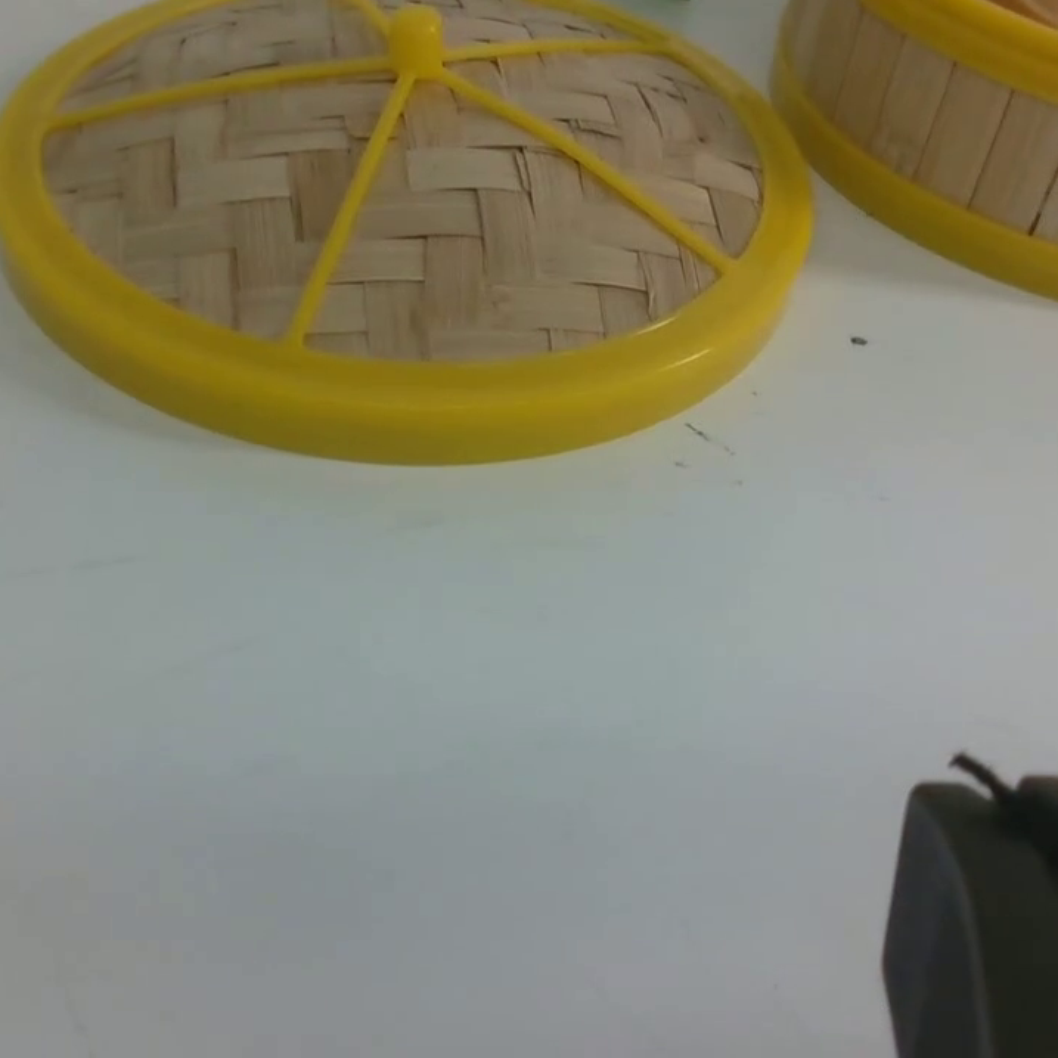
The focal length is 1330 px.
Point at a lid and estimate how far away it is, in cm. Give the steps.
Position in the image: (390, 211)
Edge pixels: (0, 228), (806, 228)
Span in the image = 806 - 0 = 806 px
Real span ≈ 20.7 cm
Depth = focal length · real span / span in the image = 1330 · 20.7 / 806 = 34.2 cm
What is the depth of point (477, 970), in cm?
22.0
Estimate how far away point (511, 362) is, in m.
0.305
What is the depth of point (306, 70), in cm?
35.2
